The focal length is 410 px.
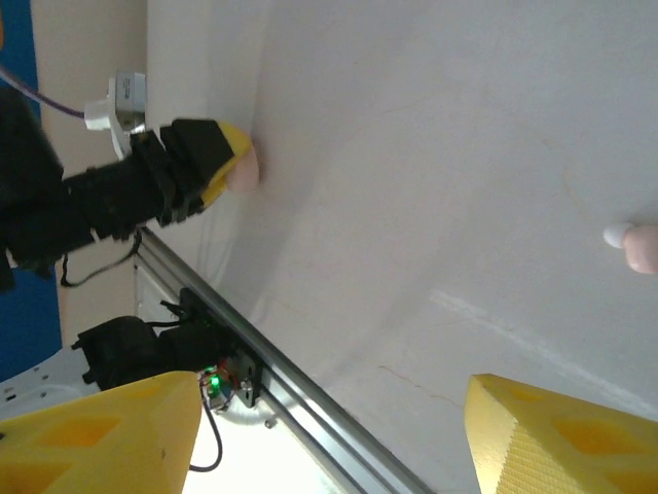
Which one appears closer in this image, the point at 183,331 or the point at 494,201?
the point at 494,201

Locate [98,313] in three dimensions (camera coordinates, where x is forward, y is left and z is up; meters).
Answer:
(0.728, 0.416, -0.120)

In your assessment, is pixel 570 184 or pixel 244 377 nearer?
pixel 570 184

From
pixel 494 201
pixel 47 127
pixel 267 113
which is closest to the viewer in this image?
pixel 494 201

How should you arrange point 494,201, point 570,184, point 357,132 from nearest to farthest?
point 570,184, point 494,201, point 357,132

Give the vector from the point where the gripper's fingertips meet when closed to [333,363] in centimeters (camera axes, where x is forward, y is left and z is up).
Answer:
(26.6, -0.5, -7.0)

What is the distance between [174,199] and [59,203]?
80mm

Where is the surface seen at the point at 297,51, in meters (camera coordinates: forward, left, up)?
(0.341, 0.025, 0.165)

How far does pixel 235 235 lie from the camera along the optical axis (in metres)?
0.457

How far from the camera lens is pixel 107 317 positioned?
744 mm

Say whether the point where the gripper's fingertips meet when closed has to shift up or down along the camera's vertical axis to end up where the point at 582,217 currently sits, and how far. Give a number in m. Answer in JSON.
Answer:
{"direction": "up", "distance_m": 0.048}

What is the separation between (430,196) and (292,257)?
16.2 centimetres

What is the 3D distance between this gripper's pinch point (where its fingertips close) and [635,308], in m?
0.174

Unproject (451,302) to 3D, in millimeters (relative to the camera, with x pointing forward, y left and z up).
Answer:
(263, -81, -36)

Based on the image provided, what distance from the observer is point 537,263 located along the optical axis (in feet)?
0.722

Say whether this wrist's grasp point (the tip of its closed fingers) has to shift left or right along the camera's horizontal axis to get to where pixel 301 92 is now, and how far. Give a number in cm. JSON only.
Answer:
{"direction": "left", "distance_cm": 2.3}

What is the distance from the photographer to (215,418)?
56.8cm

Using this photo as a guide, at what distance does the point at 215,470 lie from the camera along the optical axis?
0.597 m

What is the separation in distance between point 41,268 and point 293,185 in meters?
0.208

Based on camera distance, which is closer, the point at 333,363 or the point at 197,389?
the point at 197,389

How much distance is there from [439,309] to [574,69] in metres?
0.156

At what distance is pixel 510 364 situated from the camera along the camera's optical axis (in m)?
0.239

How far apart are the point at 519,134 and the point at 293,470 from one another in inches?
15.69

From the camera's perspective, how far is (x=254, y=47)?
0.386 m

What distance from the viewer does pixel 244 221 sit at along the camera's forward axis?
0.440 metres

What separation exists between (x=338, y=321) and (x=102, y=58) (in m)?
0.541

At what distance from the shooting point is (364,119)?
297 mm
